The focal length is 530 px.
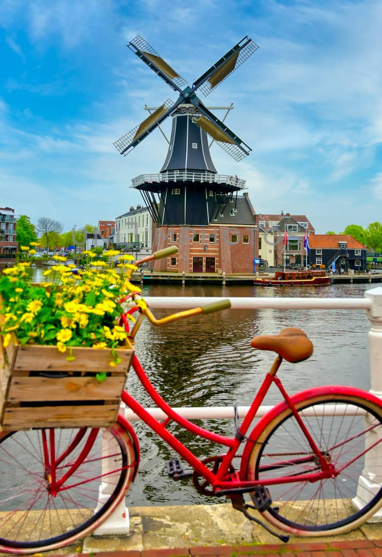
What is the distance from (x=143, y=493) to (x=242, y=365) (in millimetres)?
7804

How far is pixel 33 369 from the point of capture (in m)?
1.77

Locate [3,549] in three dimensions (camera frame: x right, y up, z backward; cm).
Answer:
(-75, -108, -224)

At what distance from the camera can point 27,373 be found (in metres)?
1.79

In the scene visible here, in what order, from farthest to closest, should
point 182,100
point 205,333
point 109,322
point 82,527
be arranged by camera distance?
1. point 182,100
2. point 205,333
3. point 82,527
4. point 109,322

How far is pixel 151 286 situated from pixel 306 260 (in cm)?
2753

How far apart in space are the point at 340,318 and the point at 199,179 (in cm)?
1921

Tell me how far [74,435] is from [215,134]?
4202 centimetres

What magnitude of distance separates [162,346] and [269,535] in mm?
15053

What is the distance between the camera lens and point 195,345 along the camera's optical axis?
58.2 feet

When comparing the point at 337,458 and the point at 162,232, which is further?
the point at 162,232

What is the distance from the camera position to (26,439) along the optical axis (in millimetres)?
7680

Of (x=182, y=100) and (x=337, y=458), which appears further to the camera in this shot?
(x=182, y=100)

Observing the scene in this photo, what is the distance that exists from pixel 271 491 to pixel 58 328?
1354 millimetres

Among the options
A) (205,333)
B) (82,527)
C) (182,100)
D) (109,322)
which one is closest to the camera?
(109,322)

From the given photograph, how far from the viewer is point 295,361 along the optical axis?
2.35 metres

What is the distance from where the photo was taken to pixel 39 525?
240cm

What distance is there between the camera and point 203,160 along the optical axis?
42276 mm

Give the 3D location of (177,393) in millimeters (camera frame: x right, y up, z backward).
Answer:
(-300, -2527, -12088)

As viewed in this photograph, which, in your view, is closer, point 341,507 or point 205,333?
point 341,507

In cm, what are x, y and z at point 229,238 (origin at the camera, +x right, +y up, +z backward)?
(335, 356, -4666)

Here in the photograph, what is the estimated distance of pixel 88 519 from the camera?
2.37 meters

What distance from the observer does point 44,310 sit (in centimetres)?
183
